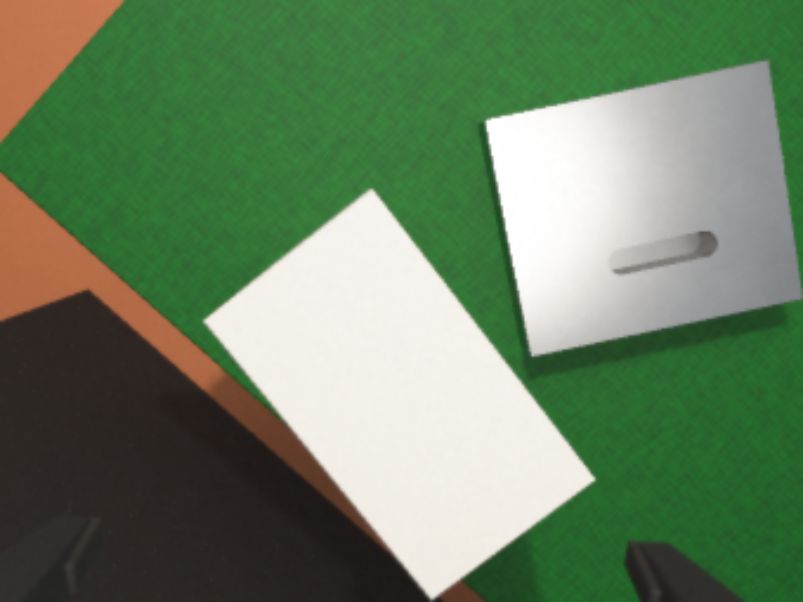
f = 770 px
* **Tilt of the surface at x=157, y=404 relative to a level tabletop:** 90 degrees
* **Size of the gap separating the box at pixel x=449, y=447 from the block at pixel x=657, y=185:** 1.9 cm
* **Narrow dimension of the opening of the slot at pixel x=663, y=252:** 1.7 cm
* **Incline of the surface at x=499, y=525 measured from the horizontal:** 0 degrees
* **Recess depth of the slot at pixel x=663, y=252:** 2.6 cm
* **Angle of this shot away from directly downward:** 9 degrees
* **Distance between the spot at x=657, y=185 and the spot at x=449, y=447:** 27.3 cm
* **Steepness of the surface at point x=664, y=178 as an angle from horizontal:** 0 degrees
